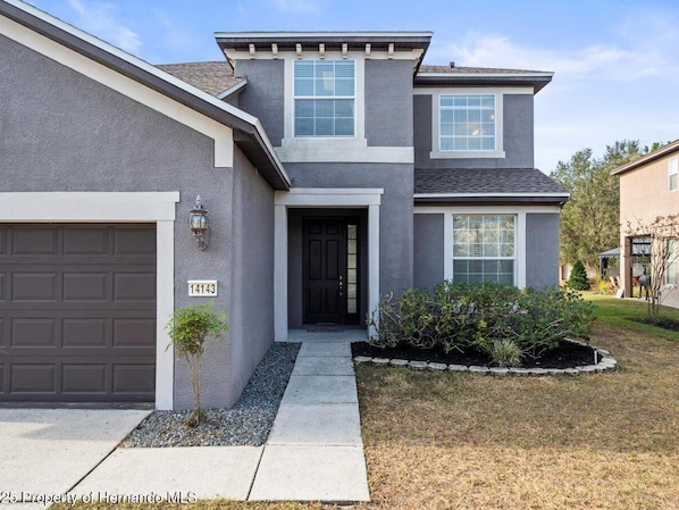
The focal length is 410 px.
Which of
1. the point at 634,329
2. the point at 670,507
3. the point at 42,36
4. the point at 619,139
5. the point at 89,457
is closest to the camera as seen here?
the point at 670,507

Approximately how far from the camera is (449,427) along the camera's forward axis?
4.77m

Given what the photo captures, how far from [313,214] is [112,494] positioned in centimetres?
753

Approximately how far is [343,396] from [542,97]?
9.83m

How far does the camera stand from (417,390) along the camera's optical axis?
603 centimetres

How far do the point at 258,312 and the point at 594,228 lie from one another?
30162mm

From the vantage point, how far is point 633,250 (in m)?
19.1

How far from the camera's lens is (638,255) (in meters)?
16.8

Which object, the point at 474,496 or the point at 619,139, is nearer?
the point at 474,496

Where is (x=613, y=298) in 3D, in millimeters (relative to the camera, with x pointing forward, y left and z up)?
(19794, -13188, -2065)

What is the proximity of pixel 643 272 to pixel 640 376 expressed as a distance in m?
13.1

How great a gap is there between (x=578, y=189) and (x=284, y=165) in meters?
30.4

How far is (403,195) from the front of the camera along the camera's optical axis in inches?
346

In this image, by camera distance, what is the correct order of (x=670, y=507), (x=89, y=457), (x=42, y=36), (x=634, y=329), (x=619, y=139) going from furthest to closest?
(x=619, y=139)
(x=634, y=329)
(x=42, y=36)
(x=89, y=457)
(x=670, y=507)

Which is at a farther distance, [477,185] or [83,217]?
[477,185]

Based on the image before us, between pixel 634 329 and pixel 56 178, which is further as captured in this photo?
pixel 634 329

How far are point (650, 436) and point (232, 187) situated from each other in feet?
18.6

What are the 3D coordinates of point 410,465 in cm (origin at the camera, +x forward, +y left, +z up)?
(394, -68, -201)

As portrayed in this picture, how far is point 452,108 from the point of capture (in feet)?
33.8

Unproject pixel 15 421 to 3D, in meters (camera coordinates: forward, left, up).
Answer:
(4.83, 3.87, -1.99)

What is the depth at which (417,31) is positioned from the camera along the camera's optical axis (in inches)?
323

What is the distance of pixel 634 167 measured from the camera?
1931 centimetres

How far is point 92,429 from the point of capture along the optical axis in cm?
466
